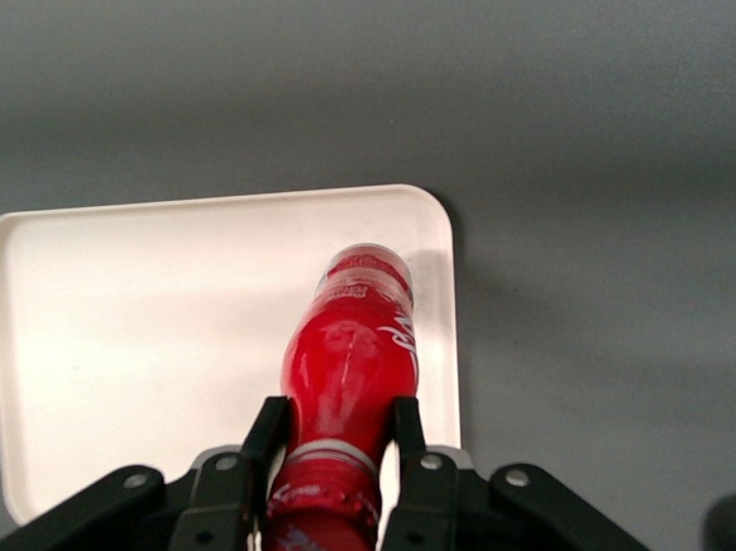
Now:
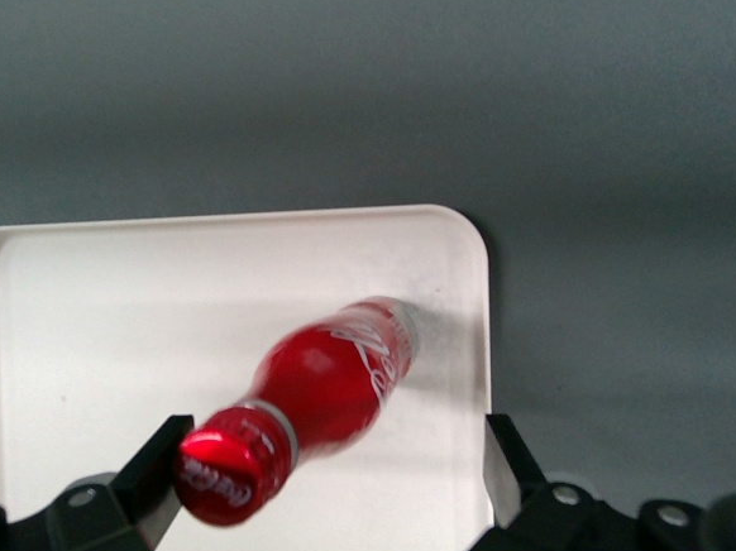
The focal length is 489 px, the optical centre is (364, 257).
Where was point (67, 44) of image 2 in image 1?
[64, 42]
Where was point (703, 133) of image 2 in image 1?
[637, 117]
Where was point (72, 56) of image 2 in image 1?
[70, 53]
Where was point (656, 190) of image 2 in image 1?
[597, 168]
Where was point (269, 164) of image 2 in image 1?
[257, 151]
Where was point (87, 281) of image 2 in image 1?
[93, 261]
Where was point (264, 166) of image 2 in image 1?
[252, 152]
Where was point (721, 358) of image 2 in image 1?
[652, 312]
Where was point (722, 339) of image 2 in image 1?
[653, 296]
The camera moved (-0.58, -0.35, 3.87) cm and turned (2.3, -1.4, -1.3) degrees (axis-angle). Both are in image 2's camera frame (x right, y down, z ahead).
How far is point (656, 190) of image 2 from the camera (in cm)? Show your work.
In image 1: (597, 168)
Lens distortion: small
With the camera's turn undone = (597, 168) rotated by (-2.3, 1.4, 1.3) degrees = (612, 193)
Disparity in x = 612 - 656 = -44 px
Pixels from centre = 612 - 364 = 248 px
Depth = (focal length · move right - pixels from centre · move ahead) / disparity = (489 · (-0.58) - 248 · 3.87) / (-44) = (-283.62 - 959.76) / (-44) = -1243.38 / (-44) = 28.3 cm
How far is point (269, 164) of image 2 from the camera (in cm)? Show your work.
In image 1: (257, 151)
Lens distortion: small
With the camera's turn undone = (257, 151) rotated by (-2.3, 1.4, 1.3) degrees = (272, 170)
Disparity in y = 170 - 164 = 6 px, too small to triangulate
Depth by eye ≈ 32.0 cm
